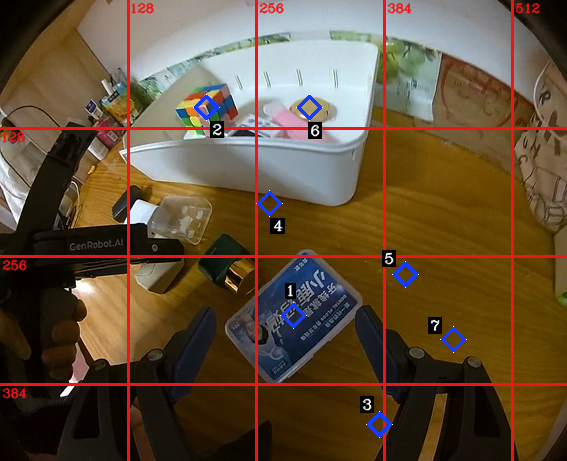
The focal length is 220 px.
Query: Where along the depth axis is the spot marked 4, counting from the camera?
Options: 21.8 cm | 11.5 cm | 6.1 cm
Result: 21.8 cm
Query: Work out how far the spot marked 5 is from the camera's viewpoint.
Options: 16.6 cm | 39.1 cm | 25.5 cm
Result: 16.6 cm
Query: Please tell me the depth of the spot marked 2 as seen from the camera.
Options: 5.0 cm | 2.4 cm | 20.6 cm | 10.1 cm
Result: 20.6 cm
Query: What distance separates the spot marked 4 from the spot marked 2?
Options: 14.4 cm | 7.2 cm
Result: 14.4 cm
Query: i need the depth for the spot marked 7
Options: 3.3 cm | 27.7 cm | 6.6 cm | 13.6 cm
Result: 13.6 cm
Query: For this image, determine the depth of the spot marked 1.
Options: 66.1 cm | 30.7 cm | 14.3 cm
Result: 14.3 cm
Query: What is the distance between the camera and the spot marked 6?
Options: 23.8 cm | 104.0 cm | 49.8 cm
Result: 23.8 cm
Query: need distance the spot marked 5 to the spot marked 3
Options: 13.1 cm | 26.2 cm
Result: 13.1 cm
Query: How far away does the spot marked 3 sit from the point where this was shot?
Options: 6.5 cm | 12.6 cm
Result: 12.6 cm
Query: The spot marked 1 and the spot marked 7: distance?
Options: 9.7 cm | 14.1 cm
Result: 14.1 cm
